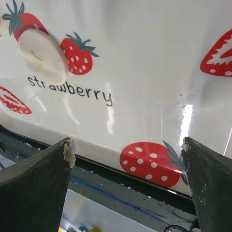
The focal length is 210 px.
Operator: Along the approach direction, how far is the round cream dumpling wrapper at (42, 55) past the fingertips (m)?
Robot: 0.077 m
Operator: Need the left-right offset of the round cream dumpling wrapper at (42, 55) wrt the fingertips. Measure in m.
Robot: left: 0.076 m
